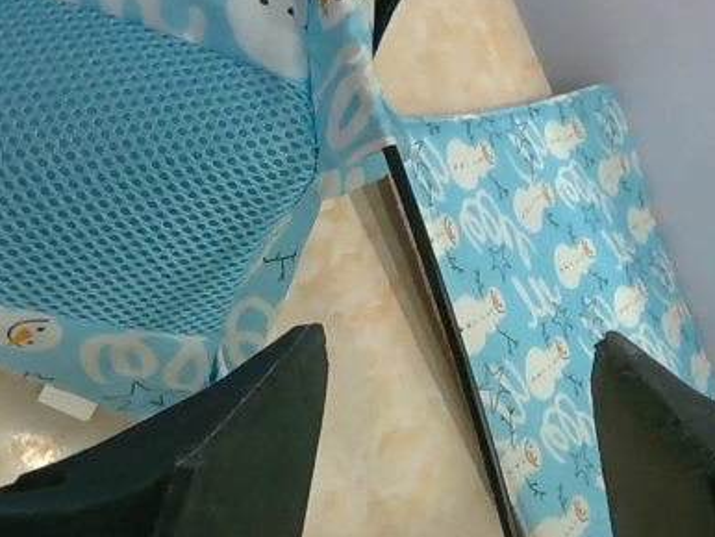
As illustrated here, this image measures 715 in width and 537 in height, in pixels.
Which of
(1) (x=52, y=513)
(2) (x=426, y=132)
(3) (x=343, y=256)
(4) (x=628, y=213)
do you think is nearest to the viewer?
(1) (x=52, y=513)

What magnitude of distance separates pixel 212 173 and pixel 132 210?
23 millimetres

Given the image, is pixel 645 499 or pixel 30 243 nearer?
pixel 645 499

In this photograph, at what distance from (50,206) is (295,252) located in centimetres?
9.7

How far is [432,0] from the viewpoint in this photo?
52.8cm

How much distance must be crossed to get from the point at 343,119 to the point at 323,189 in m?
0.028

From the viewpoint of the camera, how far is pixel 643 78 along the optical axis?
0.619 meters

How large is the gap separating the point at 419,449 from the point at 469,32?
1.059 feet

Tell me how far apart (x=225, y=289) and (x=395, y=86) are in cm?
28.1

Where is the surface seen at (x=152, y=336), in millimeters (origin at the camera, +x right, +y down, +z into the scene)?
(-62, 21, 231)

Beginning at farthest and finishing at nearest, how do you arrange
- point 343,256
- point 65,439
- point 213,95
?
point 343,256
point 65,439
point 213,95

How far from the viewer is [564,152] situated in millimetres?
564

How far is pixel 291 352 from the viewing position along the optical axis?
5.07 inches

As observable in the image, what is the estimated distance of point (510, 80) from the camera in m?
0.569

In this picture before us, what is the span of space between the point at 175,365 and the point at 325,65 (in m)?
0.108

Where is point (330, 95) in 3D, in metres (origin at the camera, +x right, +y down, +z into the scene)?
(-0.007, -0.046, 0.192)

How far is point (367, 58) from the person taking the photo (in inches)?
7.25

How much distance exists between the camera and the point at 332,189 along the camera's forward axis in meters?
0.213

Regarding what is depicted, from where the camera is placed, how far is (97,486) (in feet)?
0.247

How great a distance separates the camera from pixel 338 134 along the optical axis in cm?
19.5

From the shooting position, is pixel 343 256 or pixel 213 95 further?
pixel 343 256

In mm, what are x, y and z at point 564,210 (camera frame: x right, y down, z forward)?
(159, -45, 542)

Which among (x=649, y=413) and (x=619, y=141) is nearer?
(x=649, y=413)
